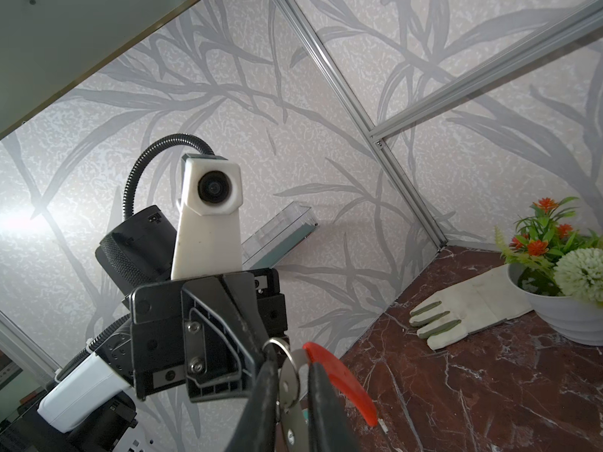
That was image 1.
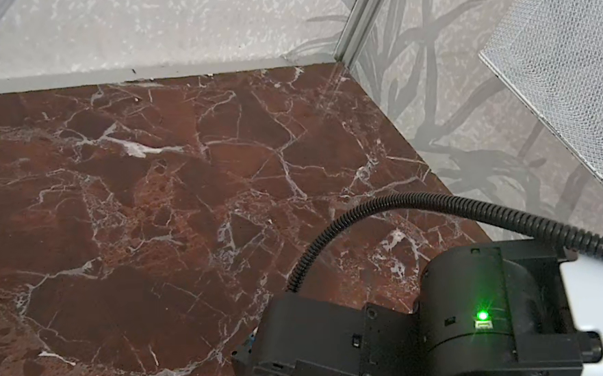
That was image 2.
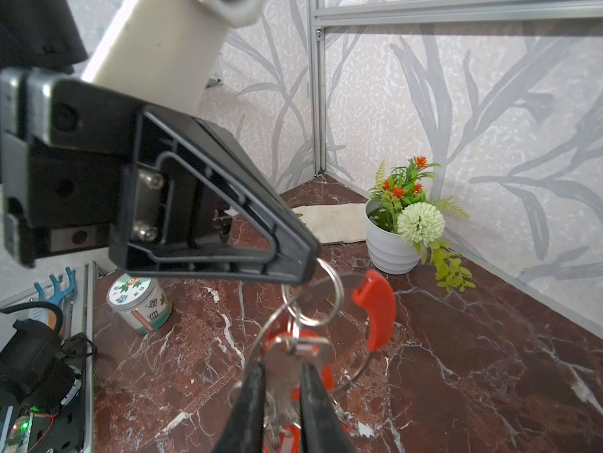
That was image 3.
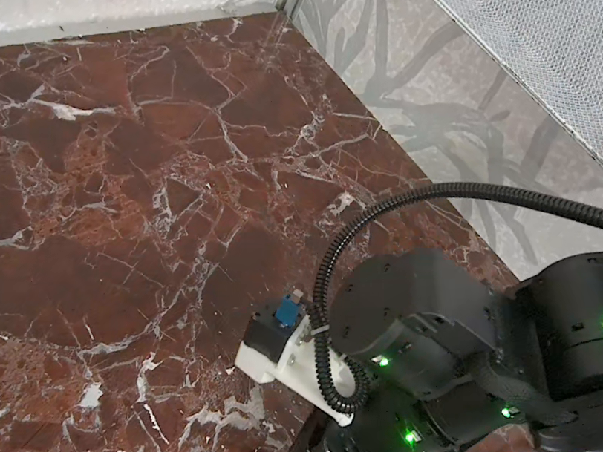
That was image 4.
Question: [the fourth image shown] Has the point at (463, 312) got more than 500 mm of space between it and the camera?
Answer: no

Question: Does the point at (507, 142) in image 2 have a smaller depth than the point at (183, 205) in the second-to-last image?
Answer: no

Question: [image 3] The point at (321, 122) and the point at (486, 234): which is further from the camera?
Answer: the point at (321, 122)

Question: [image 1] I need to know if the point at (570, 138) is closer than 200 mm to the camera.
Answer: no

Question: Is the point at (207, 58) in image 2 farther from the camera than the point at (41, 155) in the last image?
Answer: yes

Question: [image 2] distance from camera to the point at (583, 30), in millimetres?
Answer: 622 mm

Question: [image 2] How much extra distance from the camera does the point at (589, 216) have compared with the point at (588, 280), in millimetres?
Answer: 482 mm

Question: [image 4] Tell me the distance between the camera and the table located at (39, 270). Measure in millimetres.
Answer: 424 mm

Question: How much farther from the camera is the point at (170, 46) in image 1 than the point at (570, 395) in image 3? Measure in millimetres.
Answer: 273 mm

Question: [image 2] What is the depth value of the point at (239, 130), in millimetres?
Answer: 658 mm

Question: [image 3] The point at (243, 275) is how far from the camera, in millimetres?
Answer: 93 mm

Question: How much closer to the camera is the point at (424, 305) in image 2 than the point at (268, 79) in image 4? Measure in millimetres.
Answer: 513 mm

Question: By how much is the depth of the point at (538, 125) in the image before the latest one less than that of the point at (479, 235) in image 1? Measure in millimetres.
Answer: 311 mm

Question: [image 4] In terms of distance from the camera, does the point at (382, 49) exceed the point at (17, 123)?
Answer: yes

